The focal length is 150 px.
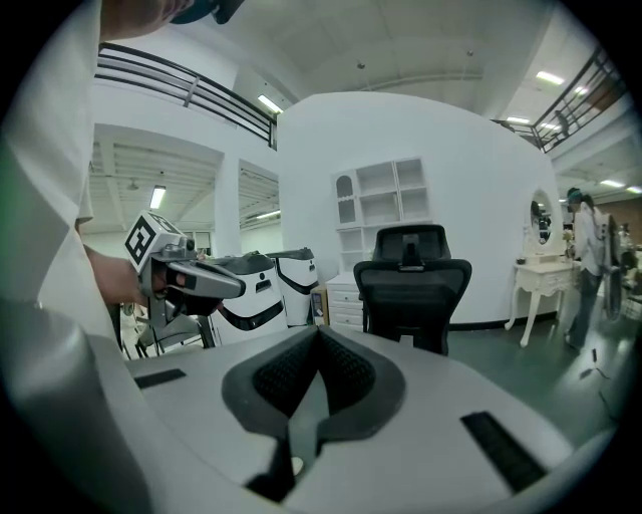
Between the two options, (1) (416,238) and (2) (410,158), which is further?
(2) (410,158)

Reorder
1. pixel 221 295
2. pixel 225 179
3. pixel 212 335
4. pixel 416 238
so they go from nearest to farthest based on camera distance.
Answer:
1. pixel 221 295
2. pixel 416 238
3. pixel 212 335
4. pixel 225 179

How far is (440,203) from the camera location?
1.224 metres

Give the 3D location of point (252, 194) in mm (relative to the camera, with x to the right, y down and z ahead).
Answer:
(-1782, -1510, 3547)

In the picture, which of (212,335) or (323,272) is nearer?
(212,335)

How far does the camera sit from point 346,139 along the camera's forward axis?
5.446 feet

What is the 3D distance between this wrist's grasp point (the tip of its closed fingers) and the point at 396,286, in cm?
63.1

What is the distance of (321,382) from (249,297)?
91.3cm

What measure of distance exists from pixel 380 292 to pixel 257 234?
5804 mm

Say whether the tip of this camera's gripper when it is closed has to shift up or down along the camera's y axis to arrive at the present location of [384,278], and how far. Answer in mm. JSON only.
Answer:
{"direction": "down", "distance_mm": 61}

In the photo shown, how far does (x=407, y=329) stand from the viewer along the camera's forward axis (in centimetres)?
64.3

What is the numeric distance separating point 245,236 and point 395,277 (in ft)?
21.634

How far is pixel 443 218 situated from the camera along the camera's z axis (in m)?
1.225

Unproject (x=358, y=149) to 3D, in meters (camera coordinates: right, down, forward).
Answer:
(0.447, -1.261, 1.599)

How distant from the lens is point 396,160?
130.4cm

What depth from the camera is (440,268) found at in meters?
0.503

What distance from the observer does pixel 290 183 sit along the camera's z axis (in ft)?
7.246

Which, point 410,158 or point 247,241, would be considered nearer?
point 410,158

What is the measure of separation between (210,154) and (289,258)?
1645mm

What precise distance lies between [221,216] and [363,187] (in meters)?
1.715

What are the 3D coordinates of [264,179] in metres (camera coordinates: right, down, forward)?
(-1.187, -1.529, 2.843)

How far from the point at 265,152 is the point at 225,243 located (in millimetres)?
1615

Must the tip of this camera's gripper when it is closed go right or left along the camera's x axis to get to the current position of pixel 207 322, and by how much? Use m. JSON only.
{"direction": "left", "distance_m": 0.872}

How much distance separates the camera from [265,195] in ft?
12.517

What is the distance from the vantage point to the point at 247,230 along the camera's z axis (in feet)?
19.632

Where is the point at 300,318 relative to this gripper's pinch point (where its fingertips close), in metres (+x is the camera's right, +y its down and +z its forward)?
(-0.222, 0.655, 1.438)

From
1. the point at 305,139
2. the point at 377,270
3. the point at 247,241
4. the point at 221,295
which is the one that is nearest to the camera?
the point at 221,295
